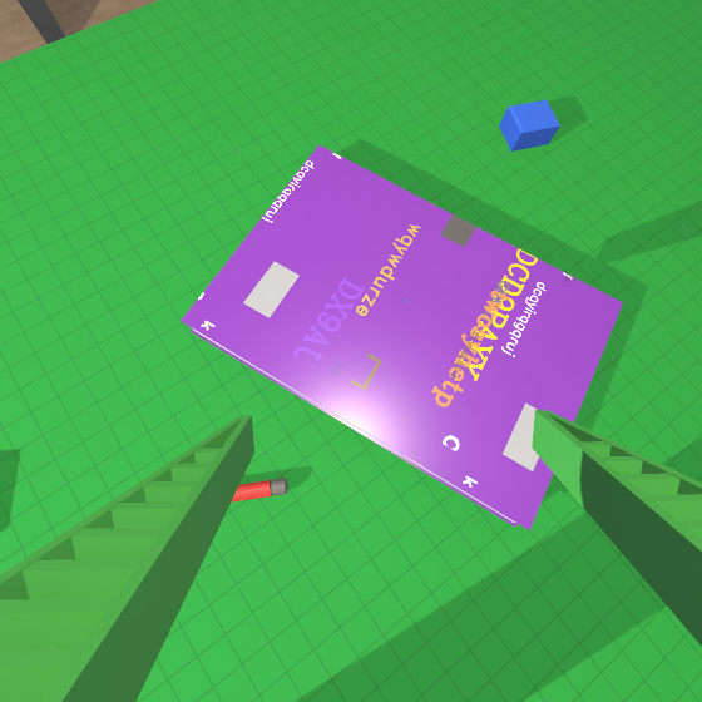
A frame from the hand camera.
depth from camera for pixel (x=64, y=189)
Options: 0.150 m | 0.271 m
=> 0.271 m
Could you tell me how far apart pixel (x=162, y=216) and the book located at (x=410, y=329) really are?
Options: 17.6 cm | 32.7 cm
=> 17.6 cm
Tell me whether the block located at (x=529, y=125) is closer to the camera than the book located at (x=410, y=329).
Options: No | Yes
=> No
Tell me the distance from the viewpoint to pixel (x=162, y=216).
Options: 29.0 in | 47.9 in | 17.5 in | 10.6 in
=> 10.6 in
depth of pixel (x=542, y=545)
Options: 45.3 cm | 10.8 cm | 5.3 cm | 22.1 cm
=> 22.1 cm
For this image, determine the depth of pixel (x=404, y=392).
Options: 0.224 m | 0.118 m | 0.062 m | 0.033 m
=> 0.224 m
